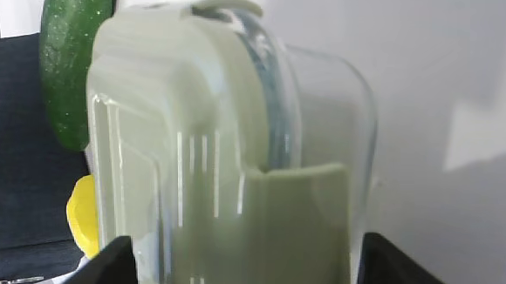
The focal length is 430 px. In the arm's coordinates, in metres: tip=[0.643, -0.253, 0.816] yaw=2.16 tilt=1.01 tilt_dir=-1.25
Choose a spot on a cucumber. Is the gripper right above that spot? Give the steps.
Cucumber: pixel (77, 6)
Going straight down, the gripper lands at: (244, 263)
Gap right in the picture ~ -0.203 m
Gap up in the picture ~ 0.098 m
Picture right, in the arm's axes = (cos(yaw), sin(yaw)) = (cos(2.16), sin(2.16)) = (-0.556, 0.831)
Picture up, in the arm's axes = (-sin(yaw), cos(yaw)) = (-0.831, -0.556)
Move = gap right * picture right + gap up * picture up = -0.203 * (-0.556, 0.831) + 0.098 * (-0.831, -0.556) = (0.031, -0.223) m
Goal = tip + move = (0.643, -0.253) + (0.031, -0.223) = (0.674, -0.476) m
Distance to move = sqrt(0.031**2 + (-0.223)**2) = 0.225 m
Lined up (within 0.02 m)? 0.225 >= 0.02, so no
